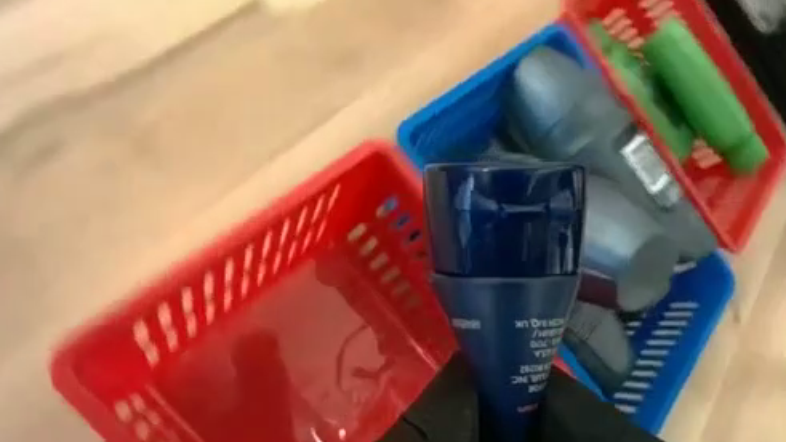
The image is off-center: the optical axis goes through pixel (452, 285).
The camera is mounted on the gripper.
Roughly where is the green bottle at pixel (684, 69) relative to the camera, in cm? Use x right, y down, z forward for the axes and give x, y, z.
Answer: (12.8, -11.9, 28.5)
